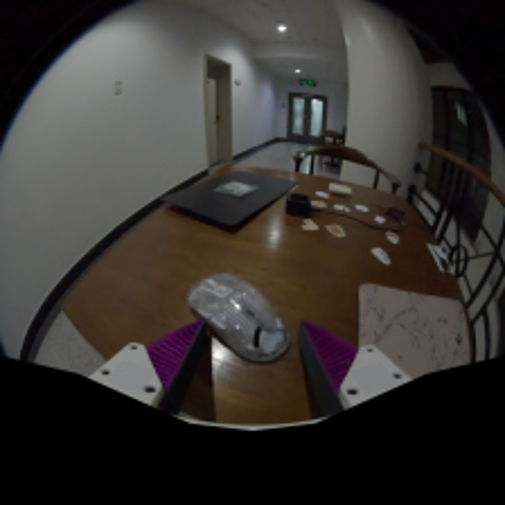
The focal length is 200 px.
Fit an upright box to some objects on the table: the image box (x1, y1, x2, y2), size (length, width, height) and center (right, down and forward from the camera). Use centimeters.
1. transparent computer mouse: [187, 273, 291, 361]; [11.8, 5.9, 3.1]; [-1.6, 6.7, 20.3] cm

